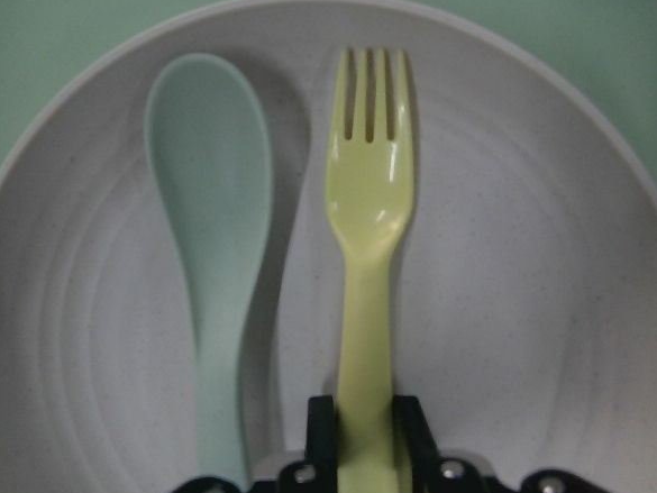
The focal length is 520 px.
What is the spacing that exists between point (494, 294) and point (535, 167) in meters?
0.038

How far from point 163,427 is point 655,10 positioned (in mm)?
192

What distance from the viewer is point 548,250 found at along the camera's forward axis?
0.483 feet

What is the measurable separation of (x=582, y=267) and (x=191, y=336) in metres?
0.117

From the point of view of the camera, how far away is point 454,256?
153 mm

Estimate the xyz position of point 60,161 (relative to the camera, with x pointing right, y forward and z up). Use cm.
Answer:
(-7.5, 14.5, 2.4)

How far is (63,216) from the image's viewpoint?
0.498 ft

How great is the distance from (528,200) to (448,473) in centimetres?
7.6

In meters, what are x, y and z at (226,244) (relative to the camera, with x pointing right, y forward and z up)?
(-0.030, 0.155, 0.001)

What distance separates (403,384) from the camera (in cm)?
15.8

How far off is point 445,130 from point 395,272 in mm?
43

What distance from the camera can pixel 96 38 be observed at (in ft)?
0.537

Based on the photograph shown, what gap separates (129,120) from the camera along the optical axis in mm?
146

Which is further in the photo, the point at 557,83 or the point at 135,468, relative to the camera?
the point at 135,468

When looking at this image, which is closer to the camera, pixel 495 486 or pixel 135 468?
pixel 495 486

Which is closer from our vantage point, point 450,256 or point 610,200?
point 610,200

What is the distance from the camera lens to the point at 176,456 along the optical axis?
0.166 metres

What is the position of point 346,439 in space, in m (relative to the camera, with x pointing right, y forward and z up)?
(0.005, 0.149, -0.055)

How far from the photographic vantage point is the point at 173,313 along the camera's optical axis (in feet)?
0.535

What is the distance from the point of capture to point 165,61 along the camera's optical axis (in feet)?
0.454

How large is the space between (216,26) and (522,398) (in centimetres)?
13.4
